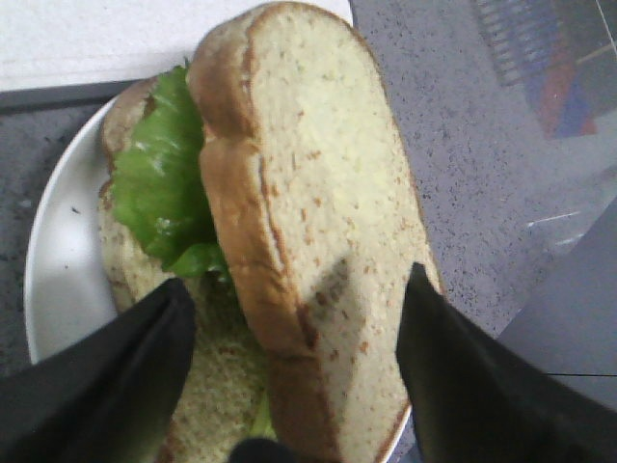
Operator: How far away does the point at [139, 330] sit from the point where this was shot?
[A] 0.158 meters
[B] 0.284 meters
[C] 0.049 meters
[D] 0.088 meters
Robot: [D] 0.088 meters
Operator: Is it the point at [360, 137] or the slice @ [318, 211] that's closer to the camera?
[A] the point at [360, 137]
[B] the slice @ [318, 211]
Robot: [B] the slice @ [318, 211]
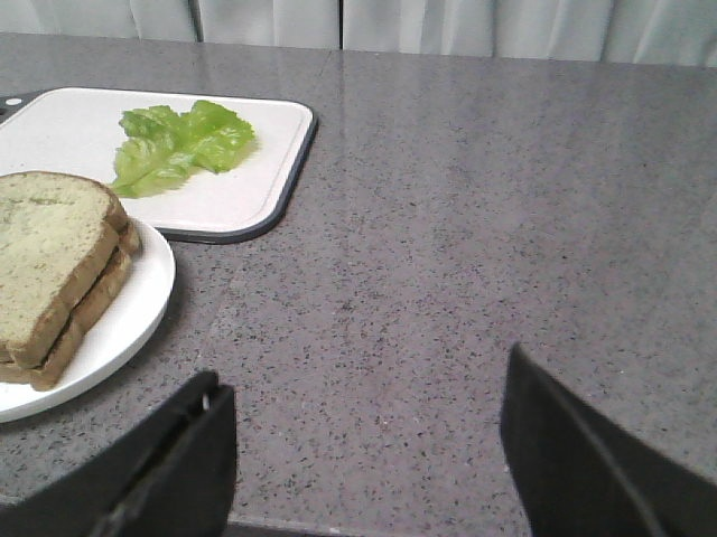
Operator: How far away does the bread @ [49, 258] sit from the point where this was shot?
[A] 0.318 meters
[B] 0.199 meters
Robot: [A] 0.318 meters
Operator: Is it the lettuce @ [179, 145] or the point at [613, 318] that's closer to the camera?
[A] the point at [613, 318]
[B] the lettuce @ [179, 145]
Robot: [A] the point at [613, 318]
